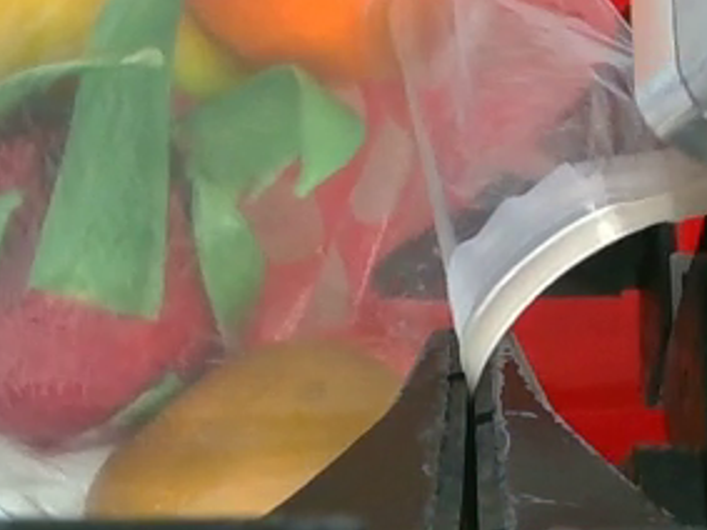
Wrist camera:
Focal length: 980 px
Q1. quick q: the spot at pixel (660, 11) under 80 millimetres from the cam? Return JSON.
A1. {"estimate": false}

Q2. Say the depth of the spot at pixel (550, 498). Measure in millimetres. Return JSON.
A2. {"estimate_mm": 84}

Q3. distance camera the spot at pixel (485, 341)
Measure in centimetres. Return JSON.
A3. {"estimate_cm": 12.6}

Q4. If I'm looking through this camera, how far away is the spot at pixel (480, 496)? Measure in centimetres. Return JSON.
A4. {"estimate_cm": 8.8}

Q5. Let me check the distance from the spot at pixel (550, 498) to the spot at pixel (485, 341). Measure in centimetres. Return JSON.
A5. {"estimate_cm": 4.4}

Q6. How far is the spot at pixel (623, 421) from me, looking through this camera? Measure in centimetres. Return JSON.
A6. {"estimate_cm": 52.5}

